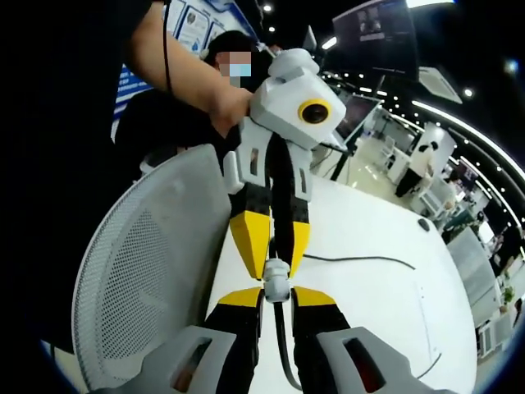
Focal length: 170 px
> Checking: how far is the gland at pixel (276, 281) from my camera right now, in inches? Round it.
The gland at pixel (276, 281) sits about 4 in away.
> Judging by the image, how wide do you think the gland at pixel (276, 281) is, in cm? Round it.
Approximately 2 cm.
